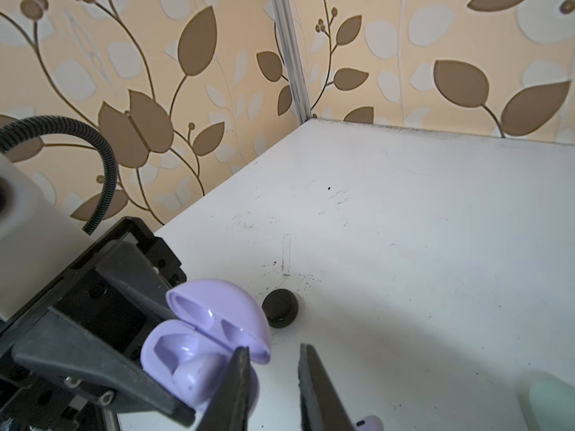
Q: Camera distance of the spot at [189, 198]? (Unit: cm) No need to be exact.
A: 70
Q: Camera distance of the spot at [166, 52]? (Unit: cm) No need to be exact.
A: 55
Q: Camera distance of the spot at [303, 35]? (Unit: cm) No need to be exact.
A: 71
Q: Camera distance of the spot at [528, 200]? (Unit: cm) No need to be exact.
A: 39
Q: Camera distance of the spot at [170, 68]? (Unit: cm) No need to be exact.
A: 57
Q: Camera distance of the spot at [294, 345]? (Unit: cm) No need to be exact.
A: 32
